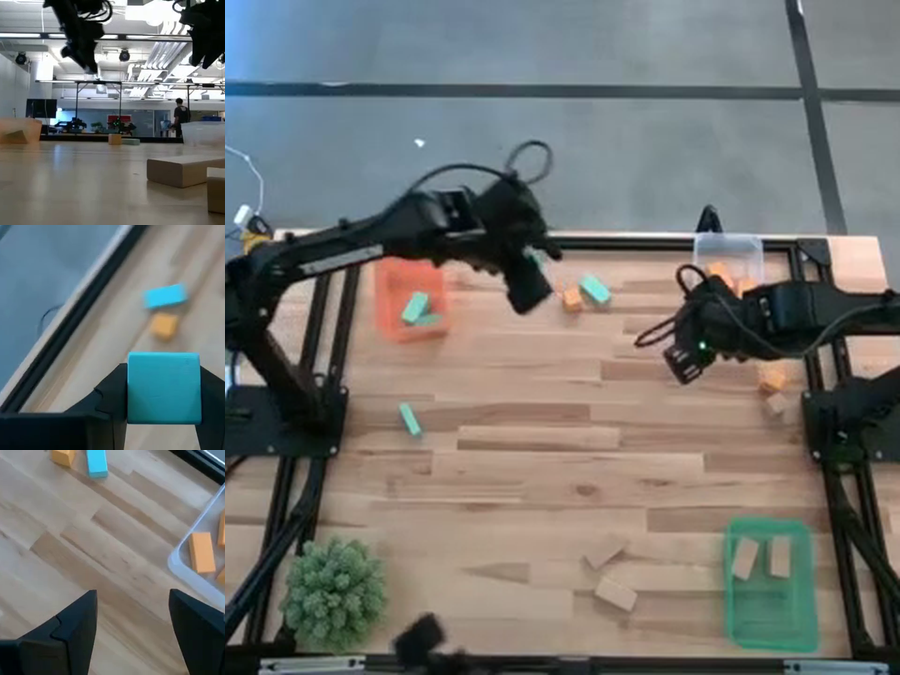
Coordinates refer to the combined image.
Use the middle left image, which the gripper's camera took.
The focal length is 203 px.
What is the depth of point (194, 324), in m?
0.319
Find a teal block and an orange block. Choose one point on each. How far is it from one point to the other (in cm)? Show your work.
Teal block: at (165, 295), depth ≈ 31.7 cm
Orange block: at (163, 325), depth ≈ 29.3 cm
Gap in the image plane ≈ 4.8 cm
Depth gap = 31.7 - 29.3 = 2.4 cm
Distance = √(gap in the image plane² + depth gap²) = √(4.8² + 2.4²) = 5.4 cm
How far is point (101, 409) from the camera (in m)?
0.061
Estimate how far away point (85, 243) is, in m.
1.382
